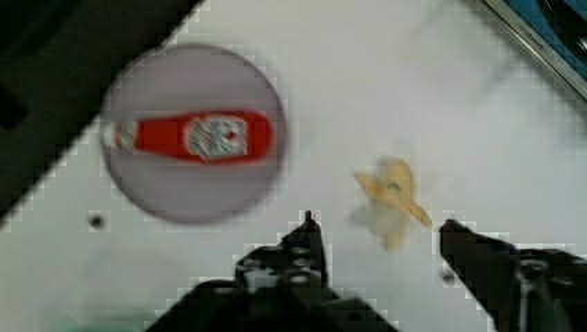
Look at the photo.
1. What depth would a depth sensor at the camera report for the banana at 392,198? Measure in centimeters. Reply in plain English.
I'd say 58.9 cm.
2. Which is further off, the surface at 193,296 or the surface at 194,220? Reply in plain English.
The surface at 194,220 sits farther back.
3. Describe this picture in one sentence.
A black gripper is above a white surface that holds a red bottle on a round grey plate and a yellow object that looks like a peeled toy banana.
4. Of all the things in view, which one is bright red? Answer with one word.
Bottle
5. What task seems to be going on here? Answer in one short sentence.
The gripper seems to be picking up or placing small objects around a plate.
